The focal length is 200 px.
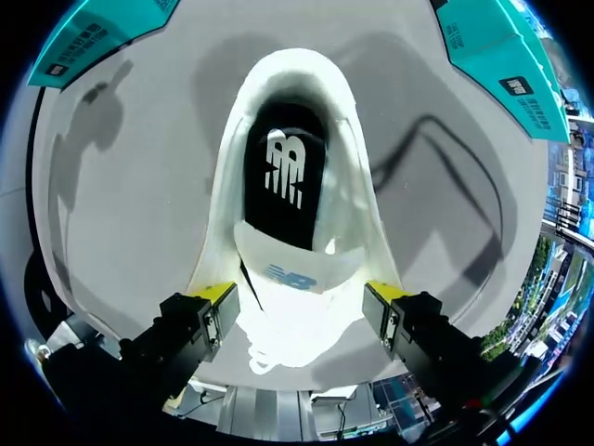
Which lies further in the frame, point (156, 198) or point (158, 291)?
point (158, 291)

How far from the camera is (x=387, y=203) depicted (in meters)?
0.198

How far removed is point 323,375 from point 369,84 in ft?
1.456

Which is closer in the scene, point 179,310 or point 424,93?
point 179,310

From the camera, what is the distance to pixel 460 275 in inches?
9.39

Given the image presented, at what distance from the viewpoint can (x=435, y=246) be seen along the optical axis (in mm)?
218

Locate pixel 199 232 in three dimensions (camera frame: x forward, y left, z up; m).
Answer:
(0.191, 0.110, -0.020)

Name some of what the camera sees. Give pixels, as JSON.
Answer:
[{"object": "dark insole", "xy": [283, 177]}]

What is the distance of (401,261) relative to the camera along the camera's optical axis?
218 mm

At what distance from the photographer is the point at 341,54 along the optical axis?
0.511 feet

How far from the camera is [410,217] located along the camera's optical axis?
205mm

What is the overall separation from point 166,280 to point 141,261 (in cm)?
4.6

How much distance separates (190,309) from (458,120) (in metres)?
0.323

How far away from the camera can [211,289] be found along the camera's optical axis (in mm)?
89

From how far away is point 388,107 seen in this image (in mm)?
173

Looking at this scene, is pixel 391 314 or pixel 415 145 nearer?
pixel 391 314

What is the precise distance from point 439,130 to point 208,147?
263 mm

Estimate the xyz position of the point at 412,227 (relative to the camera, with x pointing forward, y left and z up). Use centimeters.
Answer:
(20.8, -13.2, -1.6)
